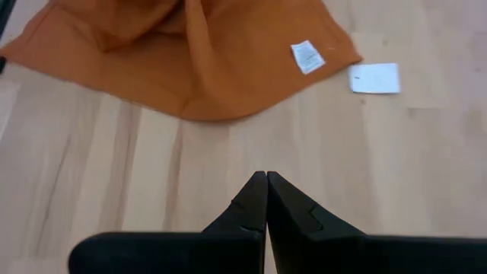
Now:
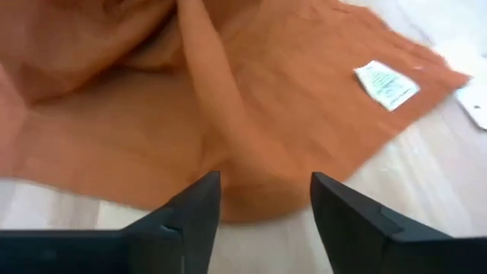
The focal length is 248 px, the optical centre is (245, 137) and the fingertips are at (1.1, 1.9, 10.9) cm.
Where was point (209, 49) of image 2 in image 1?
[199, 31]
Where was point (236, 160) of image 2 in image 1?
[206, 93]
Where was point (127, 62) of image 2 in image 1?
[157, 29]
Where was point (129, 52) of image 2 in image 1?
[158, 23]
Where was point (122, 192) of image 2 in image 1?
[152, 103]
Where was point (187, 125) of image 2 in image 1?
[187, 71]
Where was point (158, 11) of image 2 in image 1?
[175, 1]
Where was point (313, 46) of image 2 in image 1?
[272, 26]
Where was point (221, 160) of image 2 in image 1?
[200, 93]
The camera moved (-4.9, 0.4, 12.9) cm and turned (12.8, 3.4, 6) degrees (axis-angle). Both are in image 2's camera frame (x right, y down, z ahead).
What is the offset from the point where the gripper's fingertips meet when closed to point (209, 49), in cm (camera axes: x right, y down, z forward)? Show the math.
In image 1: (199, 31)
Lens distortion: small
Without the rotation = (199, 31) rotated by (-12.8, -3.4, -6) degrees = (179, 96)
Parallax in y = 96 - 49 = 47 px
Pixels from centre = 96 - 137 = -41 px
Depth = (focal length × move down - pixels from centre × move ahead) / parallax = (248 × 0.4 - (-41) × 12.9) / 47 = (99.2 - (-528.9)) / 47 = 628.1 / 47 = 13.4 cm
Right of the camera = (x - centre x) × depth / focal length = (209 - 245) × 13.4 / 248 = -1.9 cm
Down from the camera = (y - centre y) × depth / focal length = (49 - 137) × 13.4 / 248 = -4.8 cm
From the fingertips = (right, down, depth) - fingertips = (-1.9, -4.8, 13.4) - (1.1, 1.9, 10.9) = (-3.0, -6.7, 2.5) cm
Between the fingers? no
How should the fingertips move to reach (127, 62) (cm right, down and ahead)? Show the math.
In image 1: (157, 29)
Lens distortion: small
Without the rotation = (157, 29) rotated by (-12.8, -3.4, -6) degrees = (139, 98)
Parallax in y = 98 - 62 = 36 px
Pixels from centre = 98 - 137 = -39 px
Depth = (focal length × move down - pixels from centre × move ahead) / parallax = (248 × 0.4 - (-39) × 12.9) / 36 = (99.2 - (-503.1)) / 36 = 602.3 / 36 = 16.7 cm
Right of the camera = (x - centre x) × depth / focal length = (127 - 245) × 16.7 / 248 = -7.9 cm
Down from the camera = (y - centre y) × depth / focal length = (62 - 137) × 16.7 / 248 = -5.1 cm
From the fingertips = (right, down, depth) - fingertips = (-7.9, -5.1, 16.7) - (1.1, 1.9, 10.9) = (-9.0, -7.0, 5.8) cm
Between the fingers? no
